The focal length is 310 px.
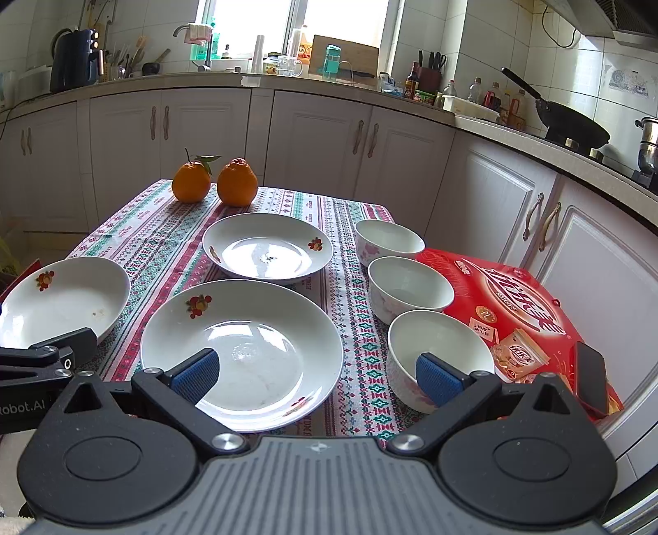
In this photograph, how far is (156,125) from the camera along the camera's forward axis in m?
1.008

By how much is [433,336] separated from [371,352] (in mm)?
69

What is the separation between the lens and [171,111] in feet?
3.236

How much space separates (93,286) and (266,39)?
155.8 centimetres

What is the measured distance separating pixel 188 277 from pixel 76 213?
1.371 meters

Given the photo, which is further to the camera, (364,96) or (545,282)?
(364,96)

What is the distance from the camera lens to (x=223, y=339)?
296 millimetres

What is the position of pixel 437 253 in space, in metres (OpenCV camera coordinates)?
(0.238, -0.059, 0.582)

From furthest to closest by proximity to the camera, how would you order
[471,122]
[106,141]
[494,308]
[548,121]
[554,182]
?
[106,141], [471,122], [548,121], [554,182], [494,308]

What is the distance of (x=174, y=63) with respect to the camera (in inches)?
47.68

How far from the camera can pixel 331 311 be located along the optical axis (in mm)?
369

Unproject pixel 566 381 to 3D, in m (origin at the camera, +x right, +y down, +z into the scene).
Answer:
(0.375, 0.150, 0.334)

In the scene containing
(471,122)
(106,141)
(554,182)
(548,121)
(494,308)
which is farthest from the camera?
(106,141)

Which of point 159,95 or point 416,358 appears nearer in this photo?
point 416,358

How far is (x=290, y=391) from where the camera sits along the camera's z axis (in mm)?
256

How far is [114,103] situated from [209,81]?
0.450m

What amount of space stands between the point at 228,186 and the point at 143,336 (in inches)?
15.11

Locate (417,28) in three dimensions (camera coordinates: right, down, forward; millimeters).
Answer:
(547, -1415, 1195)

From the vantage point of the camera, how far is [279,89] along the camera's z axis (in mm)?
990

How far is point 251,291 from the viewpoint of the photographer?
13.06 inches

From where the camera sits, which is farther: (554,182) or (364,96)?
(364,96)

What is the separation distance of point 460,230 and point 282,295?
98.2cm

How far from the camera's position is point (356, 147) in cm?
115.1
